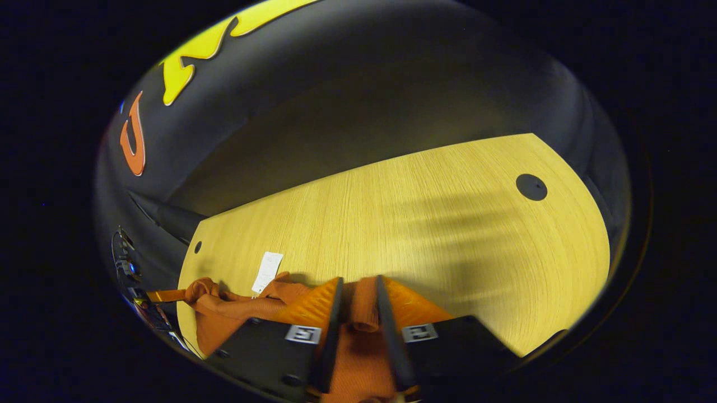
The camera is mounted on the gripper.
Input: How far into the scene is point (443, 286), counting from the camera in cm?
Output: 15.9
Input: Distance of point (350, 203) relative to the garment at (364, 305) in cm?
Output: 19.5
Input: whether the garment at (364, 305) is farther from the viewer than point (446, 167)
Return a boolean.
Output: false
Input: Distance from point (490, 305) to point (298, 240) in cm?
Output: 28.2
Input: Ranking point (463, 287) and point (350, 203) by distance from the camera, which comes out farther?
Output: point (350, 203)
